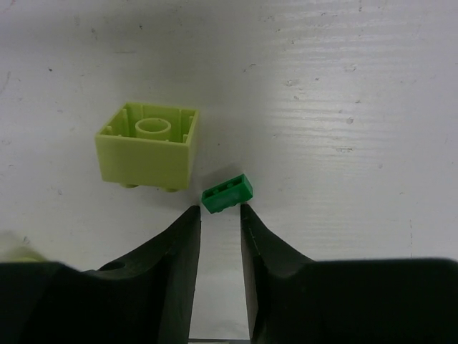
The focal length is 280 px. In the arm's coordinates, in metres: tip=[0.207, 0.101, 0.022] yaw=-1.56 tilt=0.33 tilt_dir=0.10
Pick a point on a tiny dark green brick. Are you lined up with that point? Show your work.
Tiny dark green brick: at (234, 191)
Going straight down, the gripper lands at: (220, 210)
Offset right in the image ≈ 0.007 m
Offset up in the image ≈ 0.015 m
Image right, in the arm's axes = (cos(yaw), sin(yaw)) = (cos(-1.56), sin(-1.56)) = (0.011, -1.000)
Image up, in the arm's axes = (-sin(yaw), cos(yaw)) = (1.000, 0.011)
Move = offset right * image right + offset up * image up = 0.007 * (0.011, -1.000) + 0.015 * (1.000, 0.011) = (0.015, -0.007) m
Target = tip + move = (0.207, 0.101) + (0.015, -0.007) = (0.222, 0.094) m
Distance to move = sqrt(0.015^2 + (-0.007)^2) = 0.017 m
Lined up (within 0.02 m)? 0.017 < 0.02, so yes
